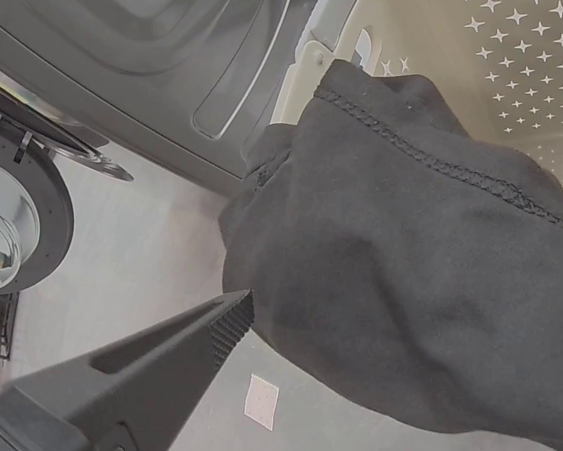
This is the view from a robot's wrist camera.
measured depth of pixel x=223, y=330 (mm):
108
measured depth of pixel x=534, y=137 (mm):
342
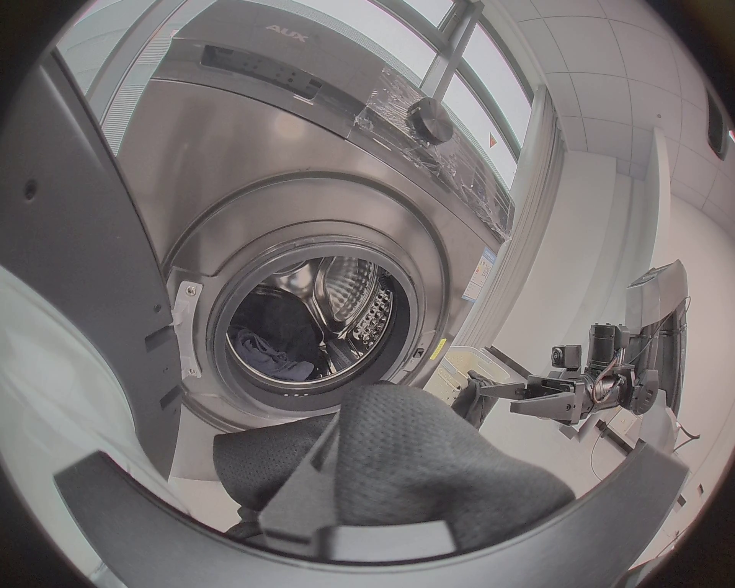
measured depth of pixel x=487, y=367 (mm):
864
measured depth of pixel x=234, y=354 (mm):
279
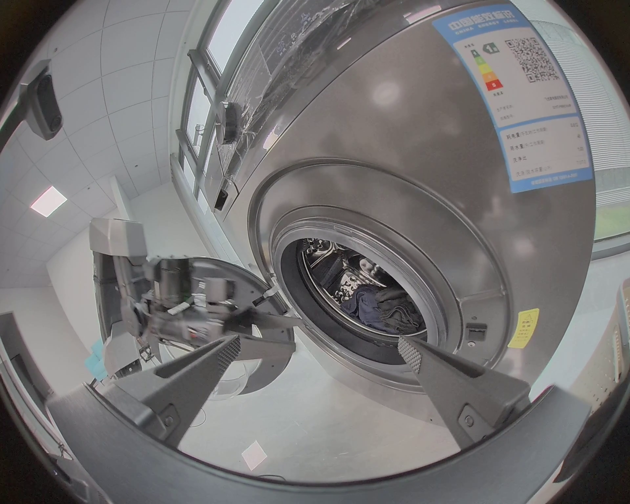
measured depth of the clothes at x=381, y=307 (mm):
387
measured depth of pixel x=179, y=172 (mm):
2667
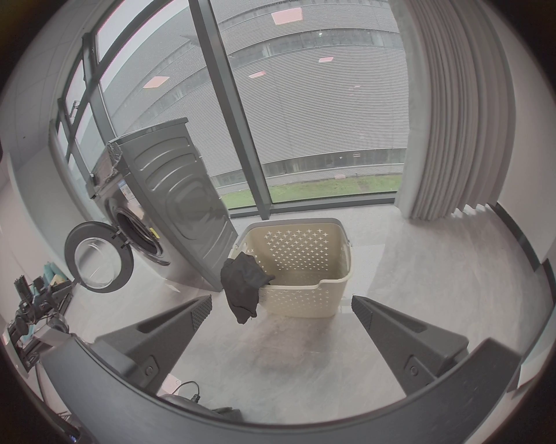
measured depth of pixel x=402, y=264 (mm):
617
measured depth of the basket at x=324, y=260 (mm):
653
